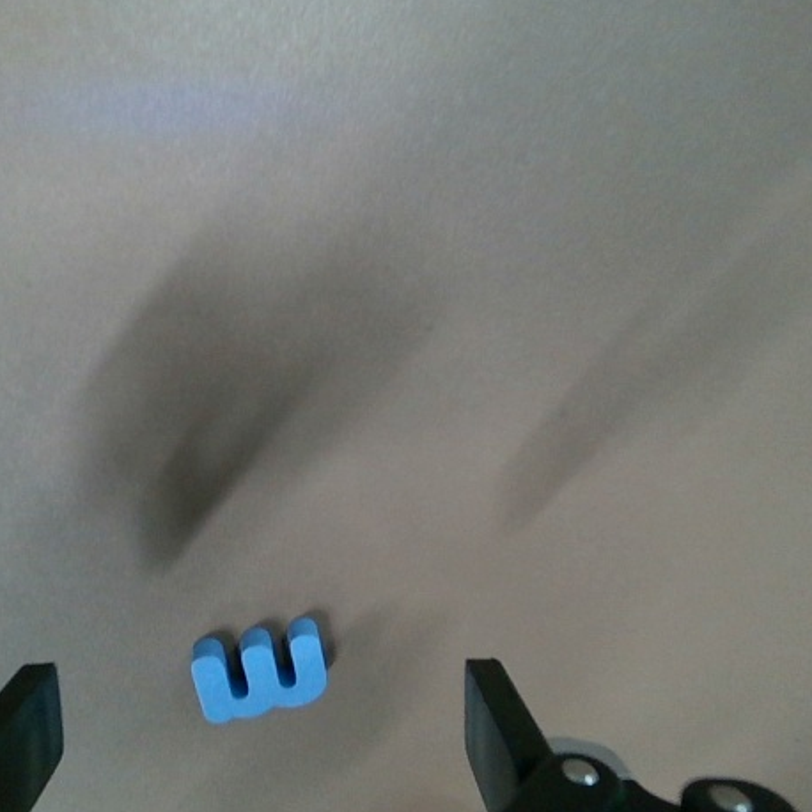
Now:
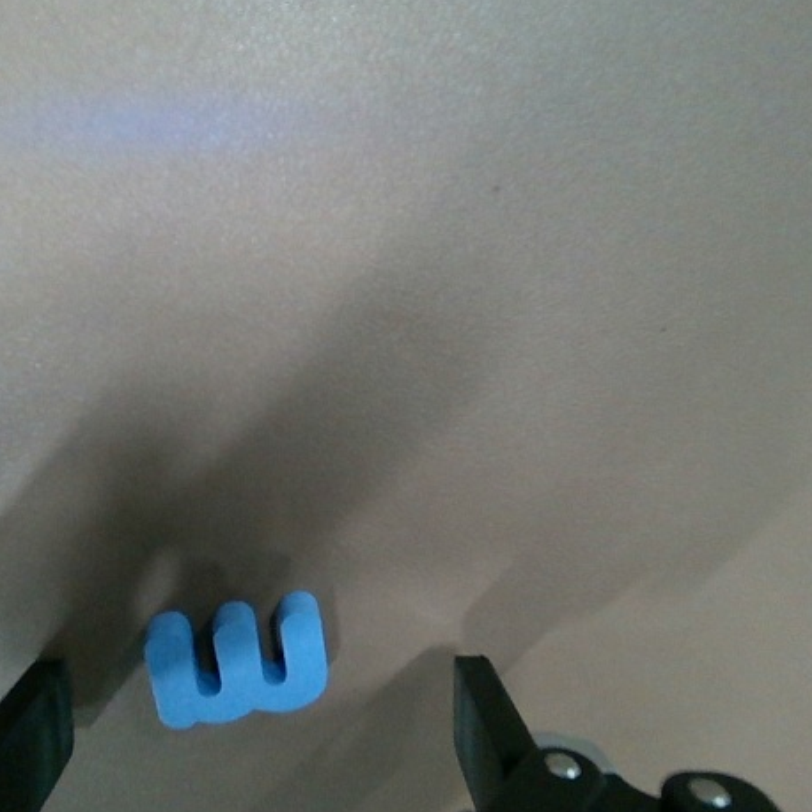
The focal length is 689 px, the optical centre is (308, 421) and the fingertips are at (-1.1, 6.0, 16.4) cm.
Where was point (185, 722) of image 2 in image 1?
[223, 718]
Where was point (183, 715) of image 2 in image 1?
[221, 713]
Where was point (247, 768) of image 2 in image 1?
[271, 749]
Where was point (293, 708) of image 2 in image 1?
[303, 703]
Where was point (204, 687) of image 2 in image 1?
[236, 692]
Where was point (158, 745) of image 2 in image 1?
[204, 736]
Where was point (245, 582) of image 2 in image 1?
[262, 613]
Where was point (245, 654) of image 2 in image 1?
[265, 666]
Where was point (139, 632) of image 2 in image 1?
[184, 653]
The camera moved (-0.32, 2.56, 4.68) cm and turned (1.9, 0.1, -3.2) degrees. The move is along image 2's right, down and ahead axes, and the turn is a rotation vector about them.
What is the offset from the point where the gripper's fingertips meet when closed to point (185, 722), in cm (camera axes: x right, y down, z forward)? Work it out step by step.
Match in image 1: (223, 718)
Lens distortion: small
Corrected for the turn = (223, 718) rotated by (-1.9, -0.1, 3.2) degrees = (203, 740)
Disparity in x = 203 - 185 = 18 px
Pixels from centre = 203 - 308 = -105 px
Depth = (focal length * move right - pixels from centre * move ahead) / disparity = (689 * (-0.32) - (-105) * 4.68) / 18 = (-220.48 - (-491.4)) / 18 = 270.92 / 18 = 15.1 cm
Right of the camera = (x - centre x) * depth / focal length = (185 - 308) * 15.1 / 689 = -2.7 cm
Down from the camera = (y - centre y) * depth / focal length = (722 - 421) * 15.1 / 689 = 6.6 cm
From the fingertips = (right, down, depth) - fingertips = (-2.7, 6.6, 15.1) - (-1.1, 6.0, 16.4) = (-1.6, 0.6, -1.3) cm
Between the fingers? yes
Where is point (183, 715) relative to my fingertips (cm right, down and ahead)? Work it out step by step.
Match in image 1: (221, 713)
Lens distortion: small
Corrected for the turn = (221, 713) rotated by (-1.9, -0.1, 3.2) degrees = (201, 735)
Disparity in y = 735 - 715 = 20 px
Pixels from centre = 735 - 421 = 314 px
Depth = (focal length * move down - pixels from centre * move ahead) / disparity = (689 * 2.56 - 314 * 4.68) / 20 = (1763.84 - 1469.52) / 20 = 294.32 / 20 = 14.7 cm
Right of the camera = (x - centre x) * depth / focal length = (183 - 308) * 14.7 / 689 = -2.7 cm
Down from the camera = (y - centre y) * depth / focal length = (715 - 421) * 14.7 / 689 = 6.3 cm
From the fingertips = (right, down, depth) - fingertips = (-2.7, 6.3, 14.7) - (-1.1, 6.0, 16.4) = (-1.6, 0.3, -1.7) cm
Between the fingers? yes
